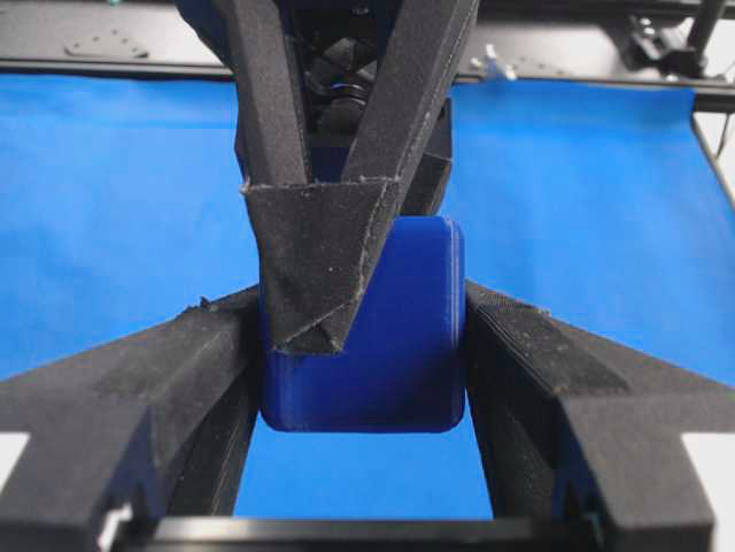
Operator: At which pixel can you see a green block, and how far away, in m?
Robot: not in frame
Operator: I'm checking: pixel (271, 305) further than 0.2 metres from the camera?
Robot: nope
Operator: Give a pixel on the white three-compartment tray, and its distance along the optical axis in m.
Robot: no white three-compartment tray visible
